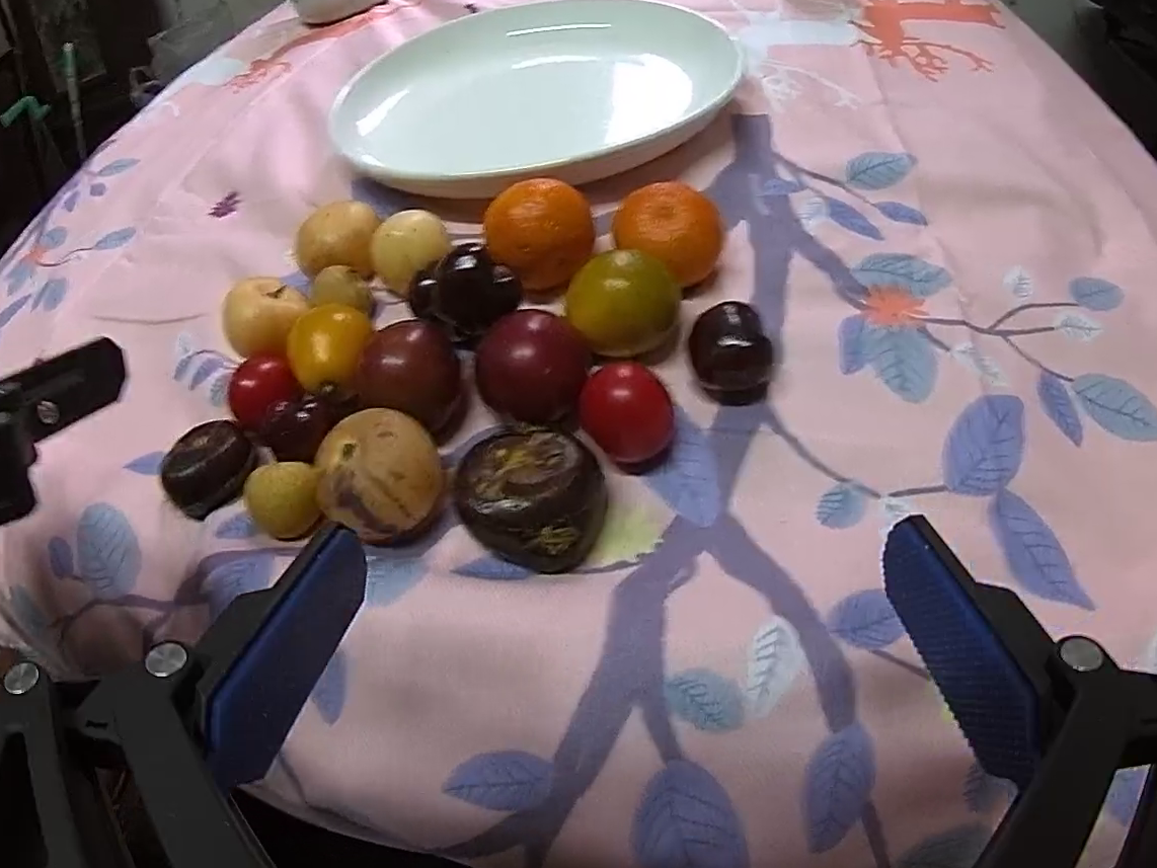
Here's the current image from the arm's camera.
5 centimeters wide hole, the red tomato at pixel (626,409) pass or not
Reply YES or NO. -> YES
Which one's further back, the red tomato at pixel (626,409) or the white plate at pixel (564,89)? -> white plate
